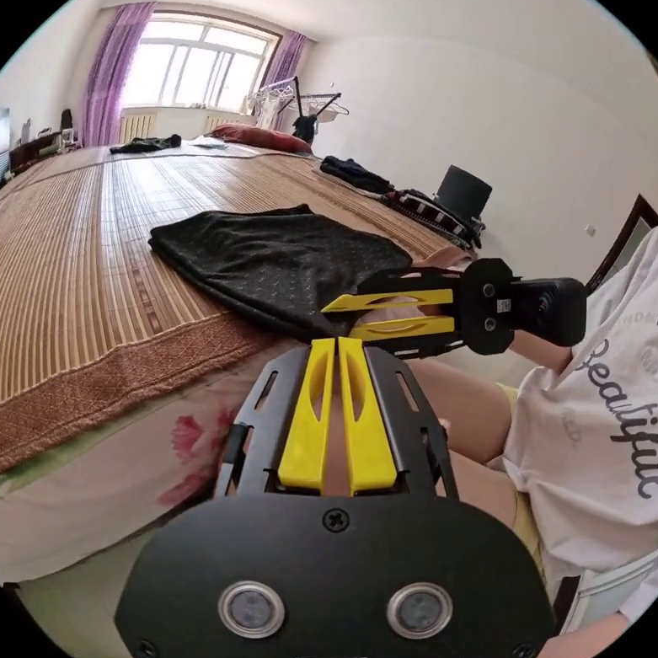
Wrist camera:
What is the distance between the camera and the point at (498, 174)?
228.2 cm
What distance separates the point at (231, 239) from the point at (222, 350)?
31.1 cm
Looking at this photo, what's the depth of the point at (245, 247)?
49.5 cm
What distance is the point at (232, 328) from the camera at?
34.6 cm
